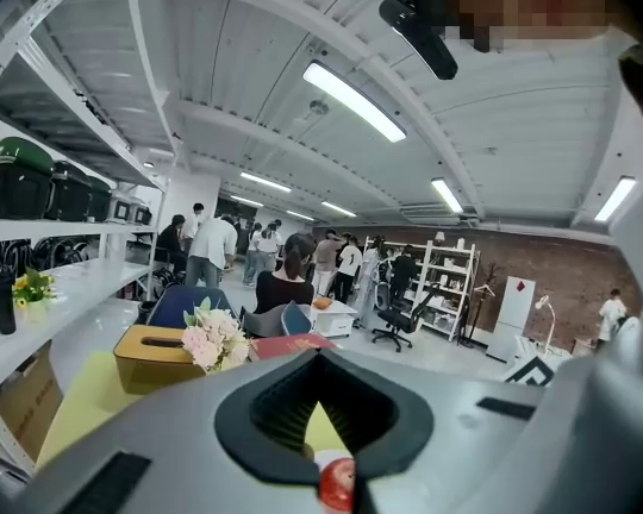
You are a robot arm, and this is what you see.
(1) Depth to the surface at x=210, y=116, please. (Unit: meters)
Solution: Estimated at 1.997 m.
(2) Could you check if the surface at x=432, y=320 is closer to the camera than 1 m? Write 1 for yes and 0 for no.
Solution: 0
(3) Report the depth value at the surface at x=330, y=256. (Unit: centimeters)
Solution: The depth is 357.7 cm.
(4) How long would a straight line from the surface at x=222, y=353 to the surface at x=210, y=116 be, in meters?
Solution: It's about 3.208 m.
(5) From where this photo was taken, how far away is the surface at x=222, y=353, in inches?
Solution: Its depth is about 11.2 in.
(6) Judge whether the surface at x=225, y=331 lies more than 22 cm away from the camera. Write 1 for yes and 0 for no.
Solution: 1
